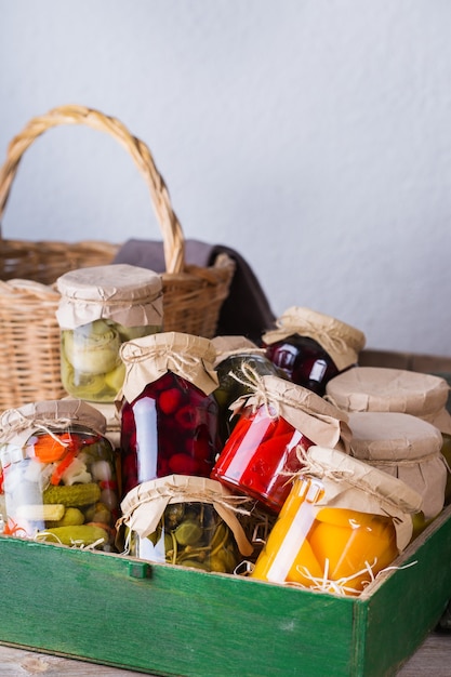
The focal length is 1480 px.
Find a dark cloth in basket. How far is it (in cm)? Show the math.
Pixel: (241, 289)
Edges: (131, 239), (274, 319)
Apparent size = √((274 - 131)² + (319 - 239)²) = 164 px
True size ≈ 14.5 cm
Distance = focal length · true size / apparent size = 1480 · 14.5 / 164 = 130.9 cm
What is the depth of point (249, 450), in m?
0.840
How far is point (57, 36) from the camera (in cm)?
173.5
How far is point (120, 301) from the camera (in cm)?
95.9
